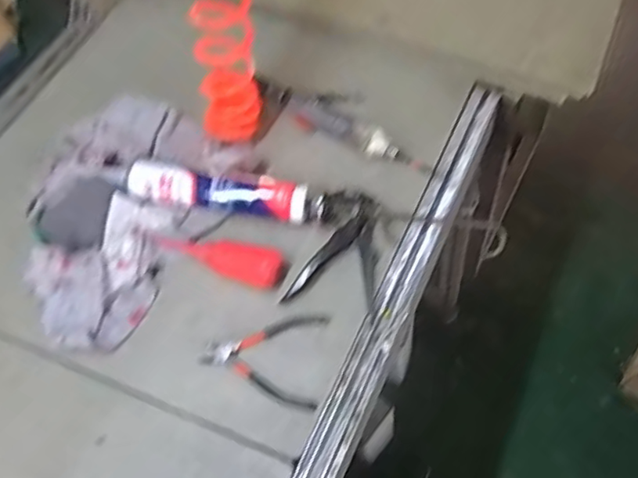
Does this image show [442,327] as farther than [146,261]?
Yes

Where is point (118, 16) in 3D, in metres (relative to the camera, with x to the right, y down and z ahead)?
(-0.319, -0.367, 1.055)

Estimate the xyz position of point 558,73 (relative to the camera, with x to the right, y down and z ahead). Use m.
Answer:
(0.363, -0.250, 0.854)

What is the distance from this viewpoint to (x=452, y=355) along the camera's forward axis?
4.669 ft

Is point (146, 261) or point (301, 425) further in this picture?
point (146, 261)

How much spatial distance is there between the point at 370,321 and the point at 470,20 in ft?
1.69

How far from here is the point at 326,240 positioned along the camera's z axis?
77.8 centimetres

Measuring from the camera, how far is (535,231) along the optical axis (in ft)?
5.25

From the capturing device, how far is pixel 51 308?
0.77 metres

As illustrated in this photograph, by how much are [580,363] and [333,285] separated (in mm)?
1018

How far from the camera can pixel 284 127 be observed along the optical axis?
2.918ft

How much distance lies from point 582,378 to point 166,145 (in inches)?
46.09

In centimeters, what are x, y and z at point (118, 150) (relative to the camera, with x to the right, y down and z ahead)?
(-26.7, -12.2, 87.9)

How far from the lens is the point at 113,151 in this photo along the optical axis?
2.881ft

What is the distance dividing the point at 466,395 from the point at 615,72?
4.412 feet

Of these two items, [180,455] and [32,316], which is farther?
[32,316]

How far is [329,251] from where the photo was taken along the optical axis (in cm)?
76.2

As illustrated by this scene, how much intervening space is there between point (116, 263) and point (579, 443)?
120.1 cm

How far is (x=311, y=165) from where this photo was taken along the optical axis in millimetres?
857

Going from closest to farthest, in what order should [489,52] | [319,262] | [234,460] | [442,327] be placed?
[234,460] → [319,262] → [489,52] → [442,327]

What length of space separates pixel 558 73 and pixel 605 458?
1.00 m

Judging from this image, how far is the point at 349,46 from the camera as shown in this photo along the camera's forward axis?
92.6 cm

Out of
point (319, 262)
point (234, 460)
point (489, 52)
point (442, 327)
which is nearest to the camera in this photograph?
point (234, 460)
